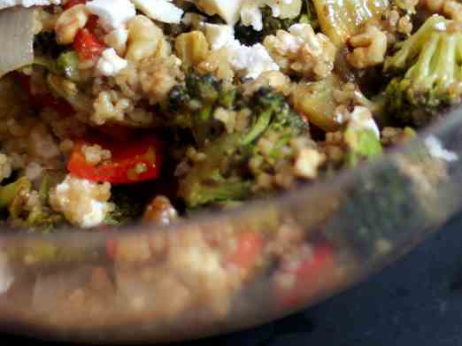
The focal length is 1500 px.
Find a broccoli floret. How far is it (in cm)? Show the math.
Location: (242, 151)
Edges: (188, 207), (289, 105)
Size in the image = √((289 - 188)² + (207 - 105)²) = 144 px
True size ≈ 3.4 cm
Distance = focal length · true size / size in the image = 1500 · 3.4 / 144 = 35.4 cm
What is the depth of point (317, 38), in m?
0.377
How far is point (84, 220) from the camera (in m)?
0.360
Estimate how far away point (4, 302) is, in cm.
34.1
